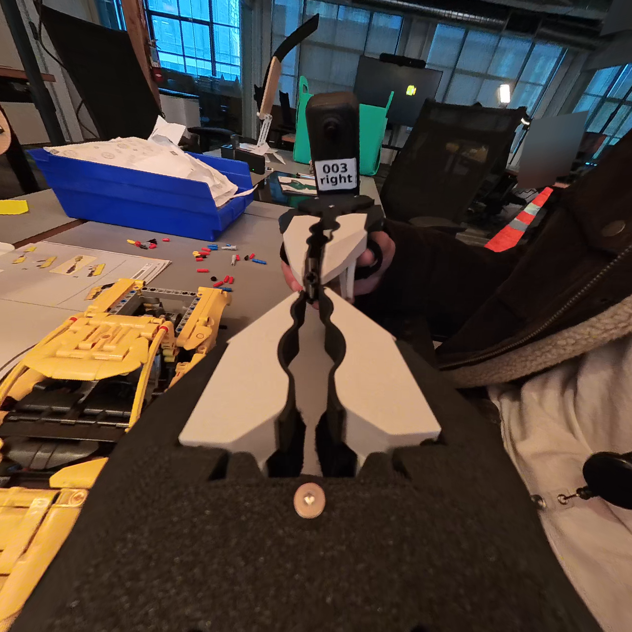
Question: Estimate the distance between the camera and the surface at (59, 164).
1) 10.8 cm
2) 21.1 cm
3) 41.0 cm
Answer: 3

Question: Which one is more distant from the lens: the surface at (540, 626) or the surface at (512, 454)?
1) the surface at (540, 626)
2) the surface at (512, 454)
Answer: 2

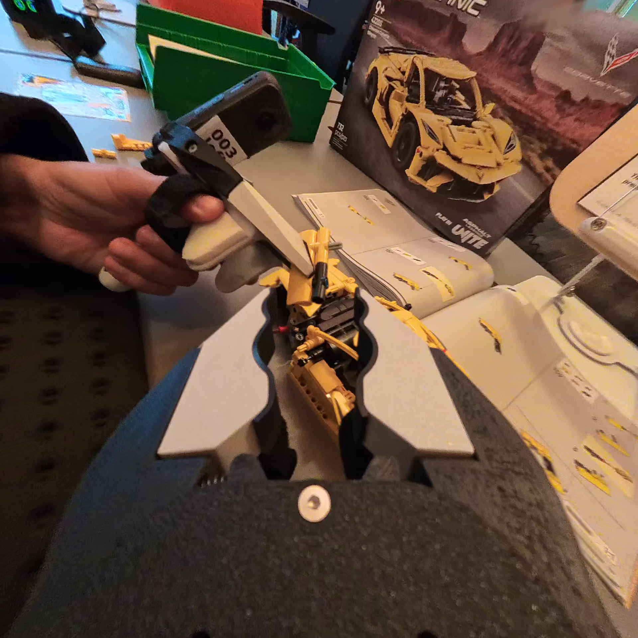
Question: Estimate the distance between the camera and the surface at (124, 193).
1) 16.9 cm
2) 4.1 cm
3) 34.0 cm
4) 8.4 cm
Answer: 1

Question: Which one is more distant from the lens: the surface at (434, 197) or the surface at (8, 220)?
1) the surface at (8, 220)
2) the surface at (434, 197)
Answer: 2

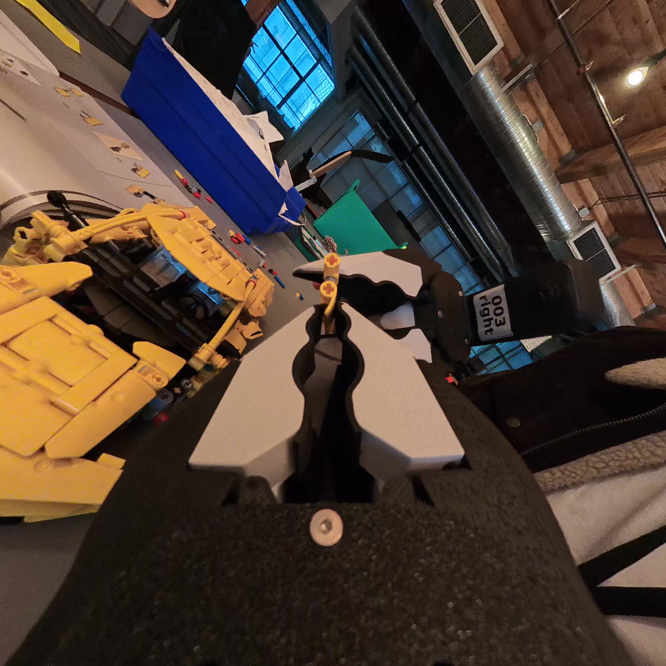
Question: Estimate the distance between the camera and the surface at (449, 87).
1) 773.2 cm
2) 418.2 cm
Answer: 2

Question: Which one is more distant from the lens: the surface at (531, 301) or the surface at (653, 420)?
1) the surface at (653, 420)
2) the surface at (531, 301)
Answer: 1

